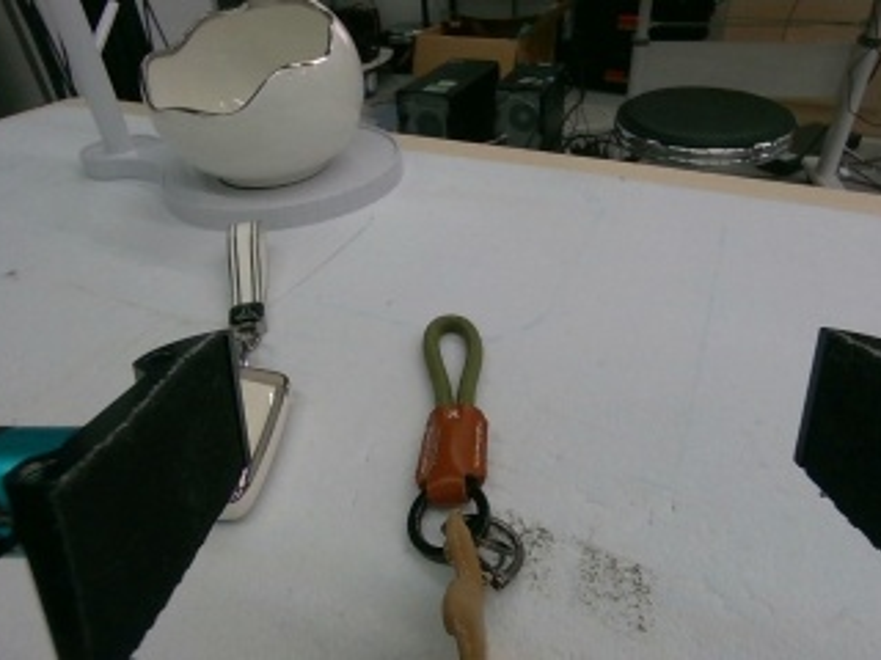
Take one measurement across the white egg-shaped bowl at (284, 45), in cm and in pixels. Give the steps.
Actual size ≈ 12.7 cm
Edge pixels: (158, 129), (359, 62)
Apparent size = √((359 - 158)² + (129 - 62)²) = 212 px
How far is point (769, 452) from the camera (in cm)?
21.3
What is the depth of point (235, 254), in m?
0.310
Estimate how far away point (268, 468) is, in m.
0.216
